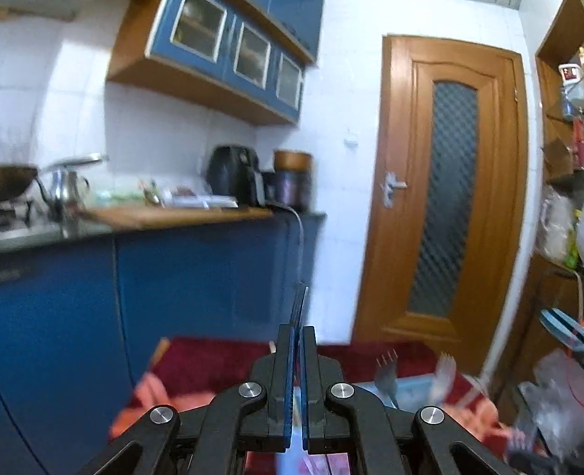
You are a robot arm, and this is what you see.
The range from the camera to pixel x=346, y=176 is 1587 mm.
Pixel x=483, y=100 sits 1158 mm from the camera.
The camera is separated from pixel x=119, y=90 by 904 mm.
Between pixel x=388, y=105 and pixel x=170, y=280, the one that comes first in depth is pixel x=170, y=280.
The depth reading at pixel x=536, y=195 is 1080 mm.
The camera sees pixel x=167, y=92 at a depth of 1085 mm.
